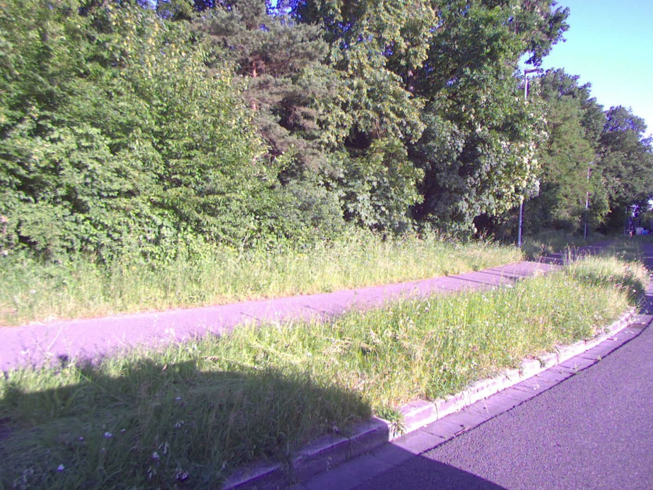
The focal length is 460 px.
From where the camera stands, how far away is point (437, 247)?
47.6 feet

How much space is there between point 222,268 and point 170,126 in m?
3.00

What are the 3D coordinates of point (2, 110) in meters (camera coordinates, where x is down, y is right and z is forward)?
(-1.98, -4.93, 6.98)

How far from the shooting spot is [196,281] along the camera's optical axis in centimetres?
833

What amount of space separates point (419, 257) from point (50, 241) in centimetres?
951

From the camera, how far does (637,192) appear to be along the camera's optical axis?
63.2 m

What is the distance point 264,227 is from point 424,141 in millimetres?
8531

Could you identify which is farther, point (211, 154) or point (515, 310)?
point (211, 154)

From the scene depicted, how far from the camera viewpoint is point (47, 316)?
6124 millimetres

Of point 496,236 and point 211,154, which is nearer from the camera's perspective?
point 211,154

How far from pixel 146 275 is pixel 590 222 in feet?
188

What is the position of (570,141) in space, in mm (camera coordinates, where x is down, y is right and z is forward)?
(-10301, 25135, 46459)

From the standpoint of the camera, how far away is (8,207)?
7.27 m

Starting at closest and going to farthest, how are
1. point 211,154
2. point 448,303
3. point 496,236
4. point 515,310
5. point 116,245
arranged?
point 448,303
point 515,310
point 116,245
point 211,154
point 496,236

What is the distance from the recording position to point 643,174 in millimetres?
63209

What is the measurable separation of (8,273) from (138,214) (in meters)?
2.36

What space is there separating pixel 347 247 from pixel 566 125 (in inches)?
1617

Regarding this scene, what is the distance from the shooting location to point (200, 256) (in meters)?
8.81

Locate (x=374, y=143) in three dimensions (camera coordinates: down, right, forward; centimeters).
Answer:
(-296, 145, 1376)

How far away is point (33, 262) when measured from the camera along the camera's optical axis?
7.40 meters

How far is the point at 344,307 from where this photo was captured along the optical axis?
7.75m

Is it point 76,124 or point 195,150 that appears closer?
point 76,124

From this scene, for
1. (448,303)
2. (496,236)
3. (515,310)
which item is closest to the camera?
(448,303)
